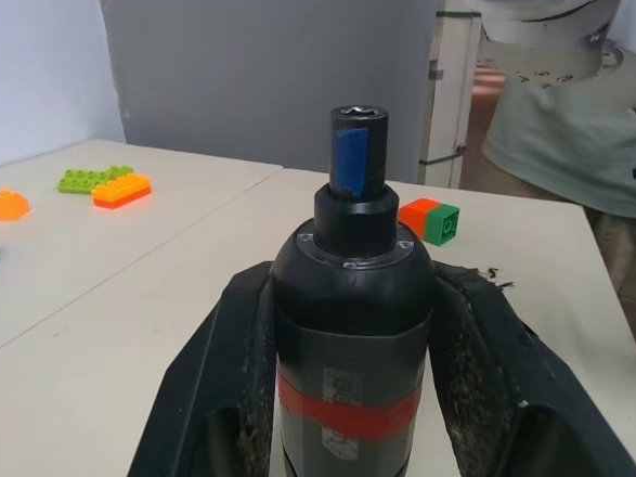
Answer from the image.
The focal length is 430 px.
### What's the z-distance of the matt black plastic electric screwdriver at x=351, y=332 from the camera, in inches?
Approx. 3.0in

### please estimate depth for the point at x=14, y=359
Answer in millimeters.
Approx. 289mm

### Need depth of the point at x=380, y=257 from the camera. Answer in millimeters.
Approx. 79mm

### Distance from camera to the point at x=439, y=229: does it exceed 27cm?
Yes

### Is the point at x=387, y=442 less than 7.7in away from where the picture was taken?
Yes

